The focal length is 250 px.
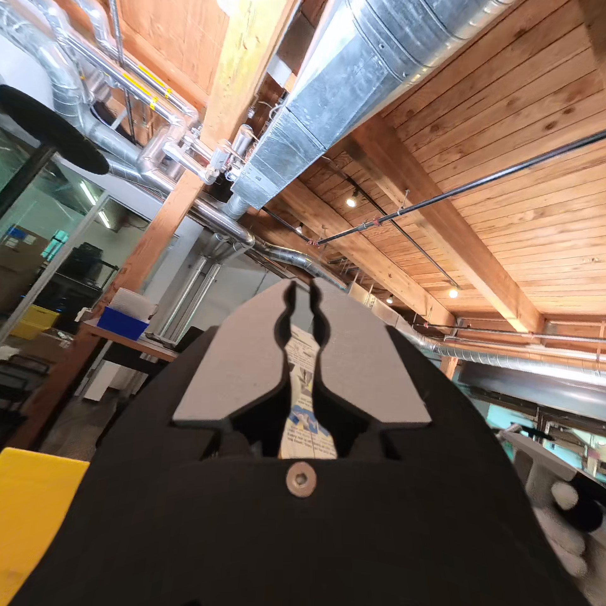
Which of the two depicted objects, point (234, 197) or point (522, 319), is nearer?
point (234, 197)

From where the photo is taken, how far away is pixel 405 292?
4011 mm

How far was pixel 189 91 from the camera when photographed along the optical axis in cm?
246.8

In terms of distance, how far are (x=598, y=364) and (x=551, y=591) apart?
4397 millimetres

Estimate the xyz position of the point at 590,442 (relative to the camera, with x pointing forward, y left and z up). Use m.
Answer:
(4.425, -5.008, -2.436)

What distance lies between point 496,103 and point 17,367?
3.535m

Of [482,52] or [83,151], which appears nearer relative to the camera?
[83,151]

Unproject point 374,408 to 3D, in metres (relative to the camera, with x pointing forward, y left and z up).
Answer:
(0.066, -0.018, -0.027)

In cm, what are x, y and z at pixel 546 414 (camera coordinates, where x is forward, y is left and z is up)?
(482.7, -461.7, -211.8)

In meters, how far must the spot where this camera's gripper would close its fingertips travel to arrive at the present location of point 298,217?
3.212

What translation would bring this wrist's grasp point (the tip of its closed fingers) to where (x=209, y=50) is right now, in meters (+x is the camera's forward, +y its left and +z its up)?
(1.990, 0.788, 2.111)

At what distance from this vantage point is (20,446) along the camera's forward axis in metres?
1.846

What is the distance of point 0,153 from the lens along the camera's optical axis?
9.687 ft

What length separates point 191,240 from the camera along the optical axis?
3.654 m

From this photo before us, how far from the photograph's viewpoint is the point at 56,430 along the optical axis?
7.669 ft

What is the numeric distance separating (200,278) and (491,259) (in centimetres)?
409.8

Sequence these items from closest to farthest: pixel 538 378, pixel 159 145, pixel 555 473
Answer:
pixel 555 473 → pixel 159 145 → pixel 538 378

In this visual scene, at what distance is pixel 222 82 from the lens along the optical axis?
1698 mm

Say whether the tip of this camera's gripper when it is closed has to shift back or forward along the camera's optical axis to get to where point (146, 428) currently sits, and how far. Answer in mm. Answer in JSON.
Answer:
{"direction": "back", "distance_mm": 81}

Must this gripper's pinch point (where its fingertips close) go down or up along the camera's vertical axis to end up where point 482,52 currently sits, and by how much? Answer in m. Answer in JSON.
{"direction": "up", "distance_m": 1.443}

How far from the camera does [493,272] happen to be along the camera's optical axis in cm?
288.5

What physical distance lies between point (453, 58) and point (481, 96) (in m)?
0.306

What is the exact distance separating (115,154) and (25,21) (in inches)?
39.85

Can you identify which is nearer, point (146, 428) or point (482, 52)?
point (146, 428)

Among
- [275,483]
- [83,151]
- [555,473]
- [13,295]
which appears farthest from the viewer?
[13,295]

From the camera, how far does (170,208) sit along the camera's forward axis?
2353 mm

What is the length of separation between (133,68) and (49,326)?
3571mm
